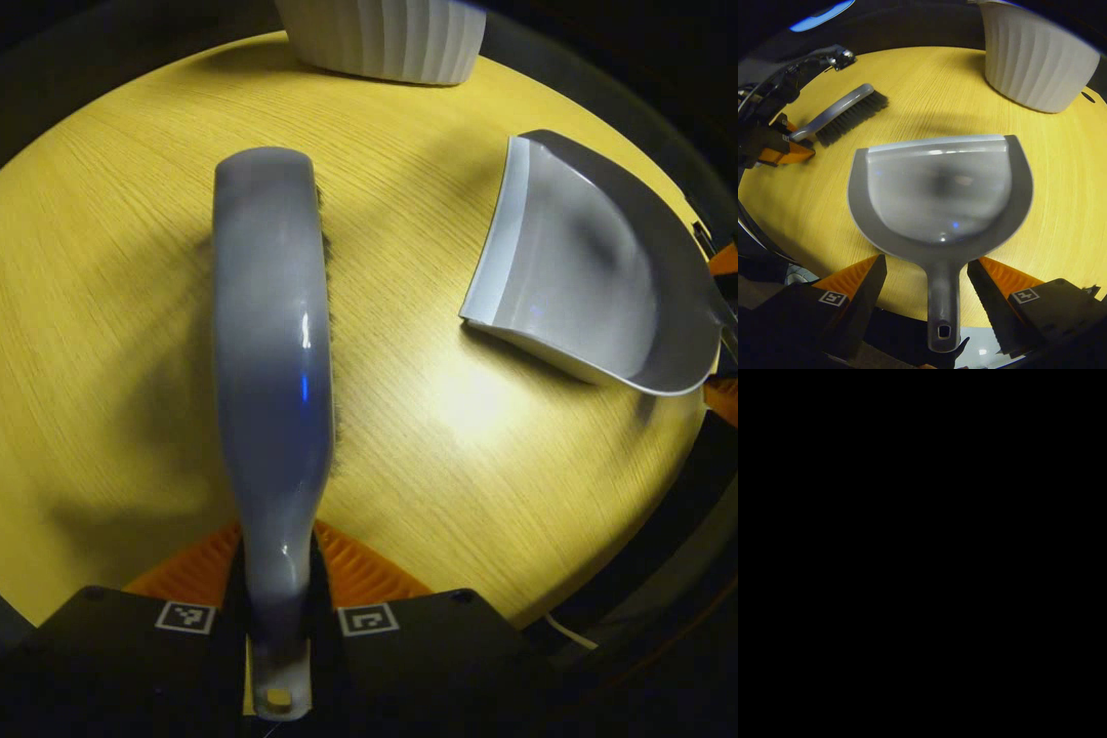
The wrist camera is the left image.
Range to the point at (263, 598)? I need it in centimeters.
Roughly 6.9 cm.
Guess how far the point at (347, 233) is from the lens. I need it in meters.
I'd estimate 0.153 m.
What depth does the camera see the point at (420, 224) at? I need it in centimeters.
It's roughly 16.1 cm from the lens.
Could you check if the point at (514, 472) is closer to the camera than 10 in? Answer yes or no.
Yes.
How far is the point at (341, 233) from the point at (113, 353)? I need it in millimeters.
Estimated: 137 mm.
